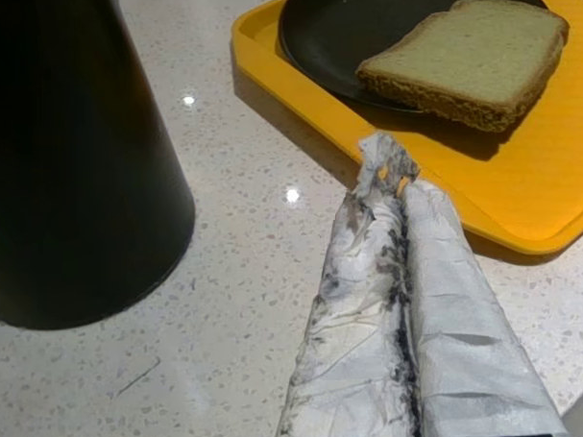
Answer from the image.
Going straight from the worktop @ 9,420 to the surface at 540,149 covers 33.2 centimeters.
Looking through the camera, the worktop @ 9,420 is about 29.9 centimeters away.
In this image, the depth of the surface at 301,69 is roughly 43.2 centimeters.
